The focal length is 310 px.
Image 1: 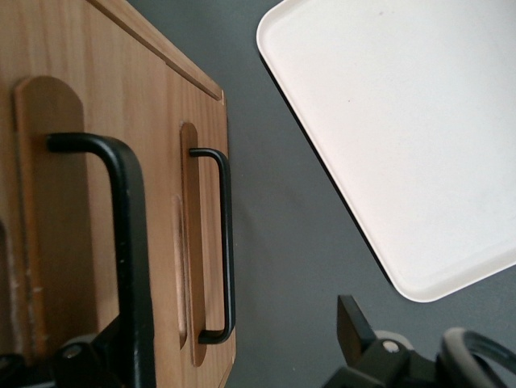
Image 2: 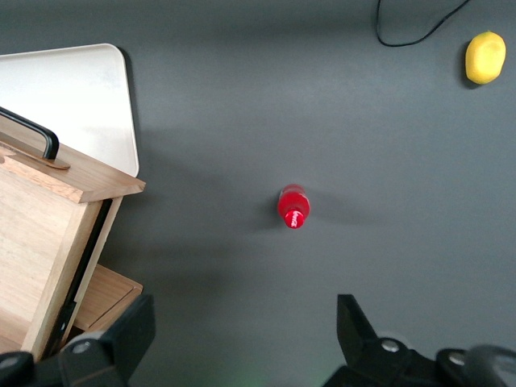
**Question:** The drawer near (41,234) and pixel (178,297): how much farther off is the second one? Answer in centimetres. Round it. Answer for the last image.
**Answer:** ~23 cm.

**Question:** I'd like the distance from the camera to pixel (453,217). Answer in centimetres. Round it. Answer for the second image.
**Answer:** ~59 cm.

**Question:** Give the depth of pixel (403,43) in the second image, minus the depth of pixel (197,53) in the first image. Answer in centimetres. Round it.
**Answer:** 17 cm.

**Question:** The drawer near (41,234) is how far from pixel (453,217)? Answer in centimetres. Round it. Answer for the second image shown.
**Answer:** ~70 cm.

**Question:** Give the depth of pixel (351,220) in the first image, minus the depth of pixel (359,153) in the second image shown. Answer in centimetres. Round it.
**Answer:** -22 cm.

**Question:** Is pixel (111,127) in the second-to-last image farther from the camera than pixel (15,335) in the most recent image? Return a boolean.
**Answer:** False

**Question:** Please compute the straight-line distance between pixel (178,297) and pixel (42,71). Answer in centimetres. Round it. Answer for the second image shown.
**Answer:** ~53 cm.

